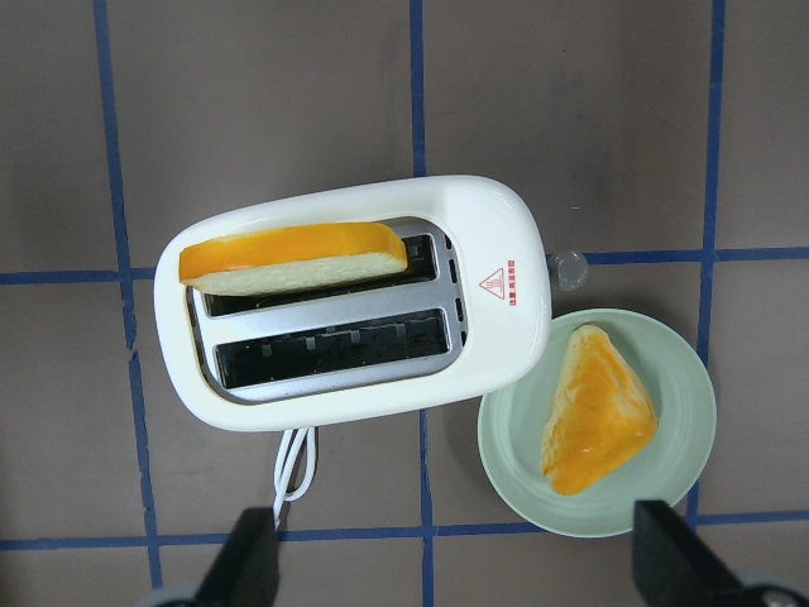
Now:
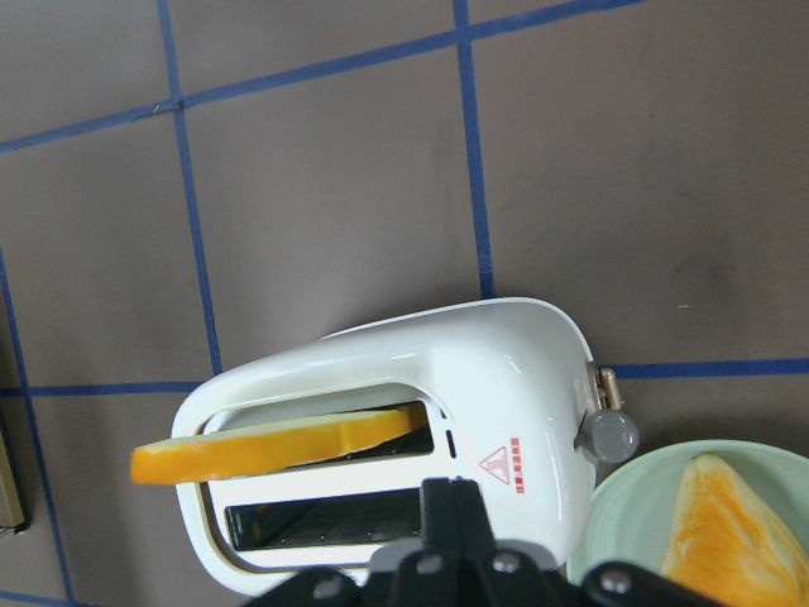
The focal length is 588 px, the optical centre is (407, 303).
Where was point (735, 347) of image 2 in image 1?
[609, 240]
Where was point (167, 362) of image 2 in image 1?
[57, 250]
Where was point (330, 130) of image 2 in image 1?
[277, 19]
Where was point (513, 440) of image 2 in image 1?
[510, 262]
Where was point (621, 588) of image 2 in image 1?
on the gripper
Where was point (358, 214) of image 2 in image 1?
[300, 105]
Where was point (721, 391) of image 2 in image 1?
[597, 276]
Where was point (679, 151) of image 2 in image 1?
[581, 81]
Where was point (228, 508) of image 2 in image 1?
[216, 347]
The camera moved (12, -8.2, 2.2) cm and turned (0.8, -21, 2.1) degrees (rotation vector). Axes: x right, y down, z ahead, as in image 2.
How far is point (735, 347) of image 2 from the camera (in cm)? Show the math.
Match in image 1: (609, 240)
Lens distortion: small
With the camera's turn undone = (609, 240) rotated by (-0.8, 21, -2.1) degrees = (896, 221)
Disparity in x = 896 − 735 = 161 px
Pixels from centre = 896 − 407 = 489 px
Depth = (focal length × move right − pixels from centre × move ahead) ÷ disparity = (588 × 12 − 489 × 2.2) ÷ 161 = (7056 − 1075.8) ÷ 161 = 5980.2 ÷ 161 = 37.1 cm
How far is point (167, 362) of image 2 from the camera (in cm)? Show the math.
Match in image 1: (57, 250)
Lens distortion: small
With the camera's turn undone = (57, 250) rotated by (-0.8, 21, -2.1) degrees = (305, 272)
Disparity in x = 305 − 167 = 138 px
Pixels from centre = 305 − 407 = -102 px
Depth = (focal length × move right − pixels from centre × move ahead) ÷ disparity = (588 × 12 − (-102) × 2.2) ÷ 138 = (7056 − (-224.4)) ÷ 138 = 7280.4 ÷ 138 = 52.8 cm
